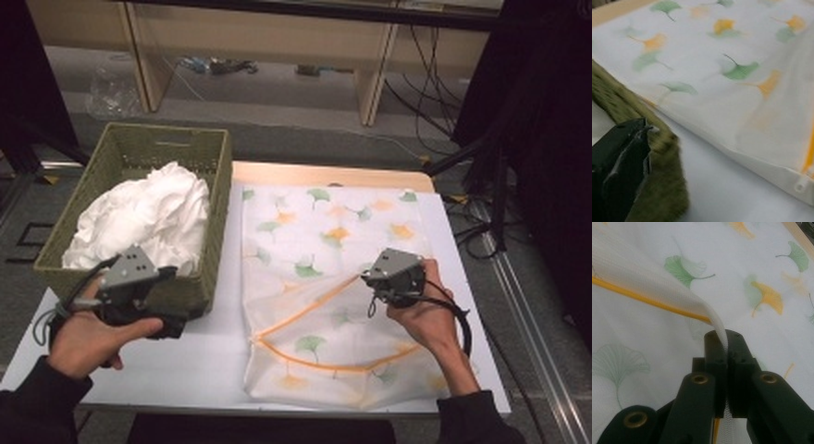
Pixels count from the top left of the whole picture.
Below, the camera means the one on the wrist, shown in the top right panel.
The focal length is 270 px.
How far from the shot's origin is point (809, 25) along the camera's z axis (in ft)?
1.48

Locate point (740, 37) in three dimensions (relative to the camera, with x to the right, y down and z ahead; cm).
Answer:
(6.2, -12.1, 43.4)

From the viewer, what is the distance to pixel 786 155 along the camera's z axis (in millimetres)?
283

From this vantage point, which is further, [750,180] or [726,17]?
[726,17]

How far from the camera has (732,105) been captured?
0.33 meters

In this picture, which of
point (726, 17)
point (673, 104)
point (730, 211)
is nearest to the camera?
point (730, 211)

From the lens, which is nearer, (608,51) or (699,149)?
(699,149)

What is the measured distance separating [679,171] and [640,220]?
0.04 m

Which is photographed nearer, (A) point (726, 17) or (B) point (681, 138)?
(B) point (681, 138)

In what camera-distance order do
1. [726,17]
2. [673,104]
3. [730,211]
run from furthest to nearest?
[726,17] → [673,104] → [730,211]

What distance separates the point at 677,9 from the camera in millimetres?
494

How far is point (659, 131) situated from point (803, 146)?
191 mm

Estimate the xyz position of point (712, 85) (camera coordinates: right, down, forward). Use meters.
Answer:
(0.013, -0.034, 0.359)

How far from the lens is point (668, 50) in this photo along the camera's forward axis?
0.41m

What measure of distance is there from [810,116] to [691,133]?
14.8 centimetres

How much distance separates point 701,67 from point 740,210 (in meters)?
0.21

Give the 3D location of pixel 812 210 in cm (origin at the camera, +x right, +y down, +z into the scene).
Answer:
(10.4, 9.5, 24.3)

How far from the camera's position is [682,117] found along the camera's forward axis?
32.2cm

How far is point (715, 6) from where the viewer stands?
1.641ft

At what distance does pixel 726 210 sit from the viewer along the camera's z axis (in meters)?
0.25

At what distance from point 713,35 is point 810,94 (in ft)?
0.62

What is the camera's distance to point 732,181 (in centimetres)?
26.6

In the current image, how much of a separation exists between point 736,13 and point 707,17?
0.182ft
